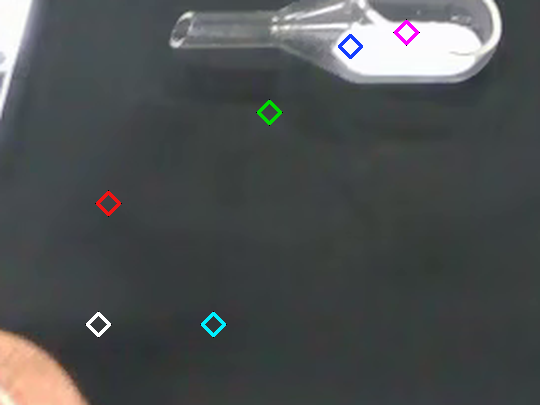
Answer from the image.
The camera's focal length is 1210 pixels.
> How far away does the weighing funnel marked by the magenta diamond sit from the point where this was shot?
Approx. 39 centimeters.
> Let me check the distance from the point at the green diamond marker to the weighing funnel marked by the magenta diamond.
Approx. 5 centimeters.
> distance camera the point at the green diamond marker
Approx. 39 centimeters.
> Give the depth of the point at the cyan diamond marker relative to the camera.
Approx. 36 centimeters.
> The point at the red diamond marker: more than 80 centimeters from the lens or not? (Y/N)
N.
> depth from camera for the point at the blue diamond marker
Approx. 39 centimeters.
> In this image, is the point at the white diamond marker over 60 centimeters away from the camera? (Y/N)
N.
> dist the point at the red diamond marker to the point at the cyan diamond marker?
Approx. 5 centimeters.
